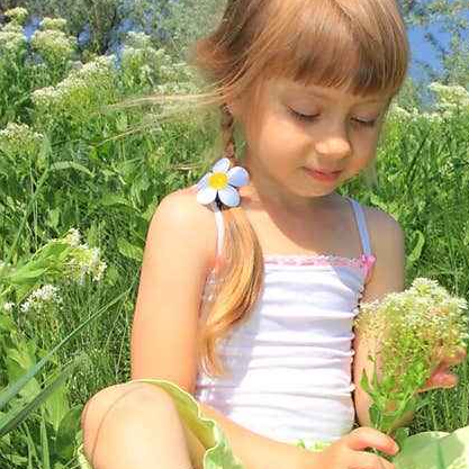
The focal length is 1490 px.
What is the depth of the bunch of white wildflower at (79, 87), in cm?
149.6
